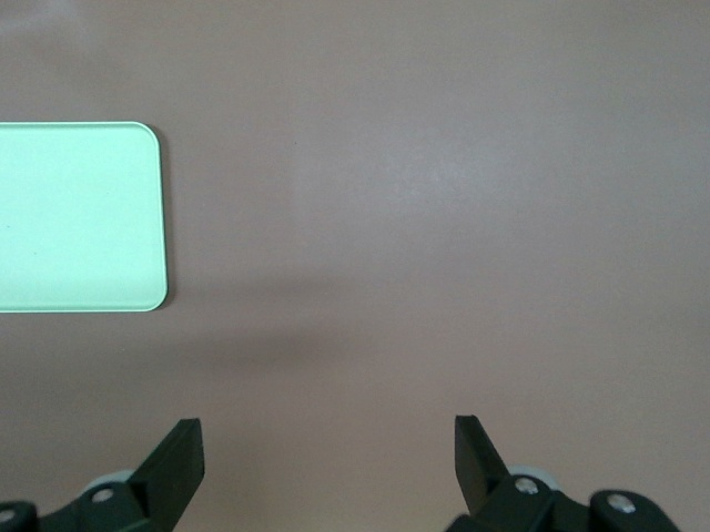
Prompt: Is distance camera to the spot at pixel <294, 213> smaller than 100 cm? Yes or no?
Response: Yes

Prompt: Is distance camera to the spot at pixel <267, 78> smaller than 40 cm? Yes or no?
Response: No

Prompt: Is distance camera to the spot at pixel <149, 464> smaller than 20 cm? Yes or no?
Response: Yes

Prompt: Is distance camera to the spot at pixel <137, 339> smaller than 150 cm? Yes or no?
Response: Yes

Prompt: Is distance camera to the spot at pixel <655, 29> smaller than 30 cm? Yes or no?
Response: No

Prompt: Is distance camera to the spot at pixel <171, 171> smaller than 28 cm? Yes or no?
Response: No

